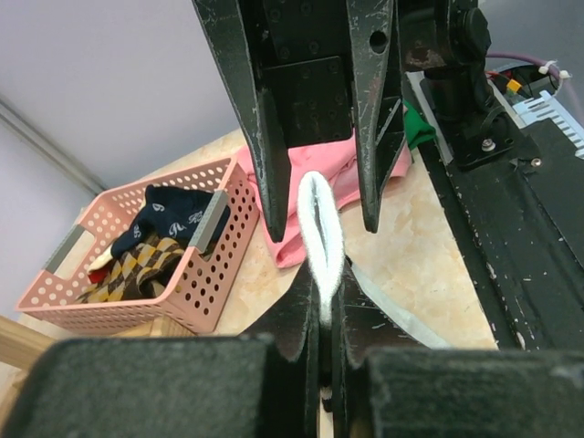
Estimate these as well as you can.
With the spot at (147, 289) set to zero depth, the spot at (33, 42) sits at 283 millimetres.
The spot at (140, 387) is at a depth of 33 millimetres.
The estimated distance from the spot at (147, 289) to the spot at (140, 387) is 447 millimetres.
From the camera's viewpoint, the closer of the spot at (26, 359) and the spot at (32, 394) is the spot at (32, 394).
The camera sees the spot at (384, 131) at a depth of 196 millimetres.
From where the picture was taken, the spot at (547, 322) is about 265 millimetres away.
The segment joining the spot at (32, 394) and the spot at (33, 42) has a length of 885 millimetres.
